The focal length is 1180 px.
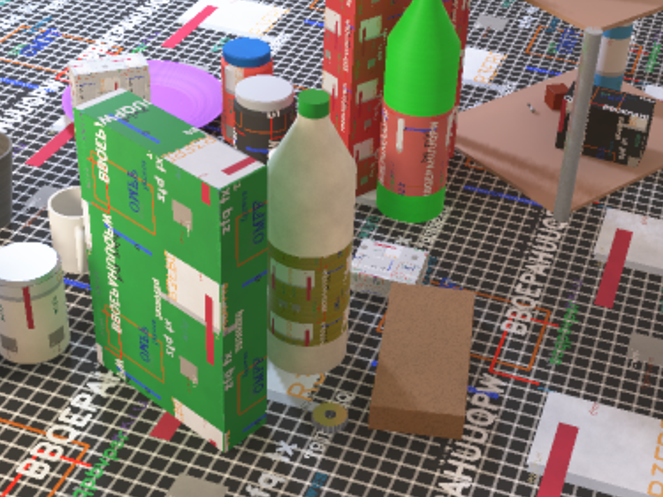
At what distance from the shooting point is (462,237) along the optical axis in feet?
4.819

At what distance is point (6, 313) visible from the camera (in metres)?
1.216

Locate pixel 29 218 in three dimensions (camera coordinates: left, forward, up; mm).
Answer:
(367, 1470, 37)

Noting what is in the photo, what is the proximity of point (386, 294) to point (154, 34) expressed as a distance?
2.428 feet

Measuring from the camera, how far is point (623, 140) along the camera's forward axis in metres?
1.591

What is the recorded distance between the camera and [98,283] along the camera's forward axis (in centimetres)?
119.2

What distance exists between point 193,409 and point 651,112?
788 mm

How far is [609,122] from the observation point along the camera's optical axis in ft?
5.204

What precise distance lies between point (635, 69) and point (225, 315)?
1048 millimetres

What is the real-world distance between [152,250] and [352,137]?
1.457 ft

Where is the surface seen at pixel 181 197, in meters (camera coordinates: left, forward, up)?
(0.128, 1.025, 0.044)

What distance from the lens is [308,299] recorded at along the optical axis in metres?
1.197

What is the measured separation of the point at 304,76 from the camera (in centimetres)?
179.5

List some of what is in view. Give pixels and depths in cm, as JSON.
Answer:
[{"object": "bottle", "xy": [310, 241], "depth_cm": 115.4}, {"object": "jar", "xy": [262, 115], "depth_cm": 147.8}]

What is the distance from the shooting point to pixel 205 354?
3.637ft
